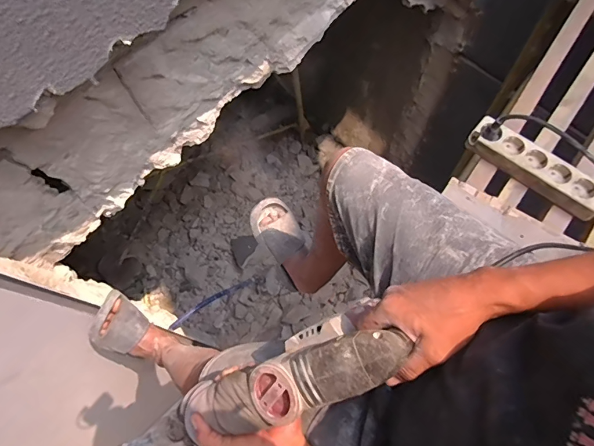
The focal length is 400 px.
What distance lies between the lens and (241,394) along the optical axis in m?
0.49

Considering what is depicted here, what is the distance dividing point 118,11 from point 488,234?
0.56 m

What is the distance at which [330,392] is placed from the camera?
1.391ft

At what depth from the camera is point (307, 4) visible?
0.93 meters

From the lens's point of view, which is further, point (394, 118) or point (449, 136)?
point (394, 118)

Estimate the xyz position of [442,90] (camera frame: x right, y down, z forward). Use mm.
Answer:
(679, -619, 1891)

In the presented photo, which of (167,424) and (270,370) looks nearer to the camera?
(270,370)

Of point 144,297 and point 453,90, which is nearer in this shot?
point 453,90

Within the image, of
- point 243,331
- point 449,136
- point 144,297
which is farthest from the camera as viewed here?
point 144,297

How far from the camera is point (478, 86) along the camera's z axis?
5.658ft

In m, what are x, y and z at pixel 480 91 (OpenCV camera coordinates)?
(0.787, -0.564, 1.738)

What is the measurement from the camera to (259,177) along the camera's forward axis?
2.86 metres

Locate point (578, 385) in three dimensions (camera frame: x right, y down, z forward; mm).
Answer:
(183, 105, 264)

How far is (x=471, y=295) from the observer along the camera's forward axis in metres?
0.40

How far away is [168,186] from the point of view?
281.9cm

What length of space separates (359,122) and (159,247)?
1579 millimetres

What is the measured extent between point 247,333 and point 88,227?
5.196 feet

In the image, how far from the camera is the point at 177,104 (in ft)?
2.70

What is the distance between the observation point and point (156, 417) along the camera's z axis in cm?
164.7

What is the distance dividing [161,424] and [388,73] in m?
2.09

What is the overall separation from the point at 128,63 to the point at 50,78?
0.21 m

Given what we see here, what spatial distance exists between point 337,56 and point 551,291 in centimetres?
214.6

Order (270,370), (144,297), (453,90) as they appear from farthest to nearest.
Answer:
(144,297) → (453,90) → (270,370)
